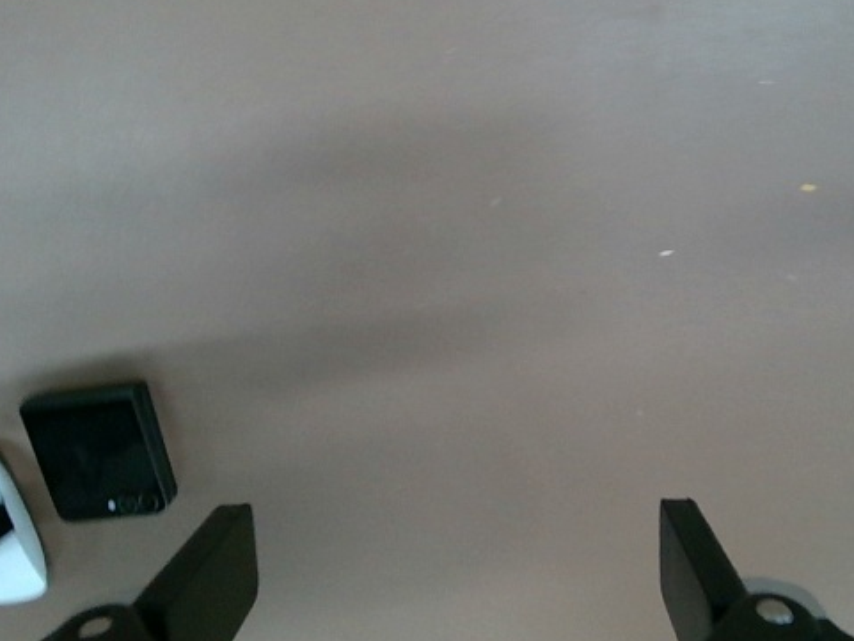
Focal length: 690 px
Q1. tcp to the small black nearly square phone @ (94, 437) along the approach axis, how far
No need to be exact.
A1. The small black nearly square phone @ (94, 437) is 0.24 m ahead.

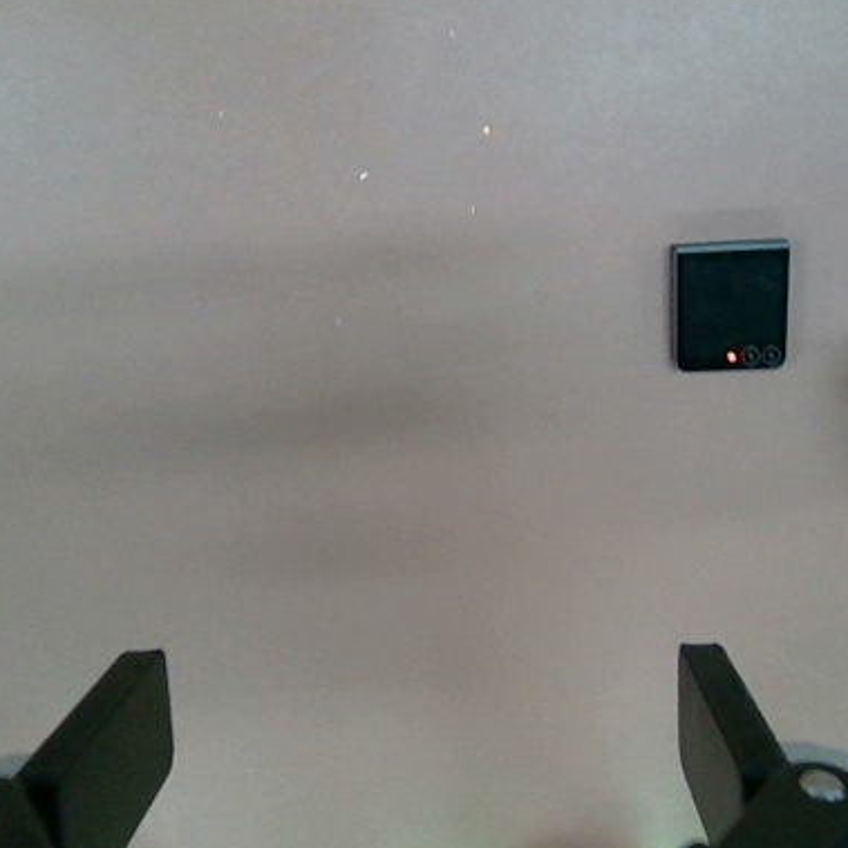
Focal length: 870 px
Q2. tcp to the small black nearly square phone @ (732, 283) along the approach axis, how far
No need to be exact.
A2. The small black nearly square phone @ (732, 283) is 0.39 m ahead.

